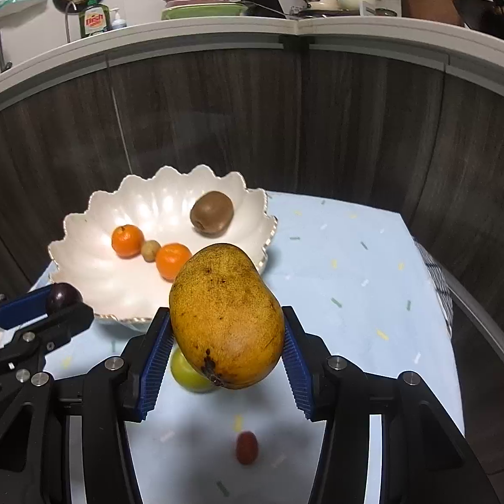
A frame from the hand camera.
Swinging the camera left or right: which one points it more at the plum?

Left

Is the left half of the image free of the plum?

No

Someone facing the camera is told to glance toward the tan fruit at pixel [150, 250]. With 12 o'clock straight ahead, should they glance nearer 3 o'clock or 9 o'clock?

3 o'clock

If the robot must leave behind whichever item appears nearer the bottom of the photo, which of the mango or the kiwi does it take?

The kiwi

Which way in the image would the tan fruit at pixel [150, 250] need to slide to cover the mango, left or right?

Right

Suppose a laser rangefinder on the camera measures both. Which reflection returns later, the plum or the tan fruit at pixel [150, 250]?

The tan fruit

